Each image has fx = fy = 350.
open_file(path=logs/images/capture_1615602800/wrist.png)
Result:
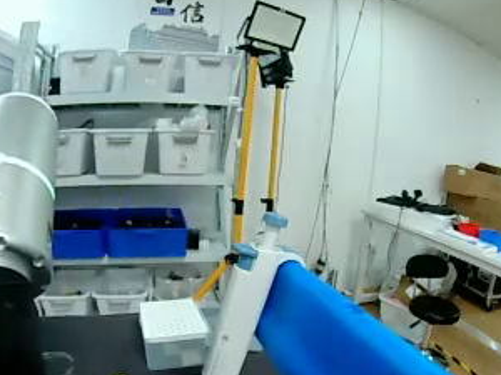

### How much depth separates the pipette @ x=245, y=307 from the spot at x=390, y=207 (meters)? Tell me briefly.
Roughly 2.03 m.

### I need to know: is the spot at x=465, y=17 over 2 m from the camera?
Yes.

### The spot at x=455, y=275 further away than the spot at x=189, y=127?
Yes.

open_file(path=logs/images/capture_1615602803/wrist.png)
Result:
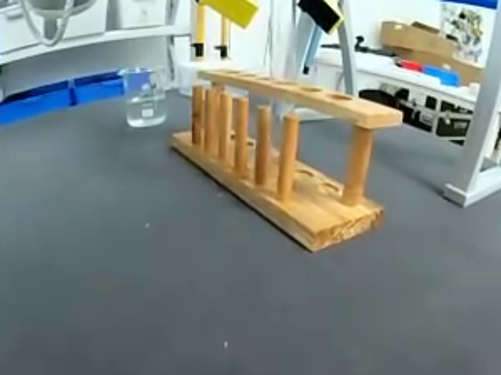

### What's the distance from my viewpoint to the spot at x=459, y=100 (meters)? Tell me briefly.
About 1.62 m from the camera.

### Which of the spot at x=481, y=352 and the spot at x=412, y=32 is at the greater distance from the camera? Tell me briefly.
I think the spot at x=412, y=32.

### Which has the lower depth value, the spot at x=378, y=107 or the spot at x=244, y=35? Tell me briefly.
That's the spot at x=378, y=107.

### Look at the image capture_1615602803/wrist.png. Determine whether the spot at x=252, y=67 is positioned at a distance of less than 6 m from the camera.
Yes.

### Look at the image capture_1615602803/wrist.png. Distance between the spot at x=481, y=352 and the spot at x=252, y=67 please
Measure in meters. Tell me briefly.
Close to 2.79 m.

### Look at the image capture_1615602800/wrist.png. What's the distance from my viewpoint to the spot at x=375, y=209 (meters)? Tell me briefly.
Roughly 2.36 m.

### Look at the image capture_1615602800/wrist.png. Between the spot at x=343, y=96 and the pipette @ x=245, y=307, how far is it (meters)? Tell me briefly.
2.60 m

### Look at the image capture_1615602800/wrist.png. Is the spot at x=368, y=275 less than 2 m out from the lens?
No.

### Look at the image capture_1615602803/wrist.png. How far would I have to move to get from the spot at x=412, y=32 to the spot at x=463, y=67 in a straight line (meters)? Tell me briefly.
Looks like 0.57 m.

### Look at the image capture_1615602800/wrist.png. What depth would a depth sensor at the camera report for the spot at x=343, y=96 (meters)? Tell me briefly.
Roughly 2.62 m.

